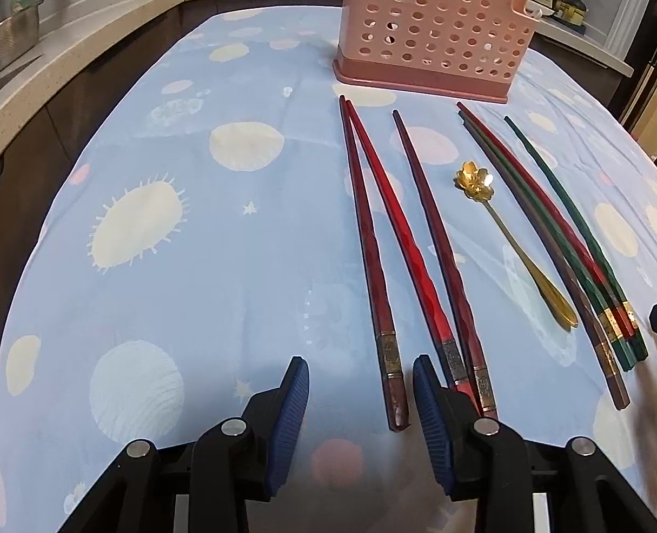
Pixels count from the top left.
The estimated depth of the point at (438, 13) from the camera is 208 millimeters.
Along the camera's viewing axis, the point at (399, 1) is 203 millimeters out.
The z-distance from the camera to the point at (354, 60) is 254 millimeters.
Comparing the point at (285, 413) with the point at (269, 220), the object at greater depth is the point at (269, 220).
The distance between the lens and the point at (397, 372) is 127 millimeters.
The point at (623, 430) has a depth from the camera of 105 millimeters.
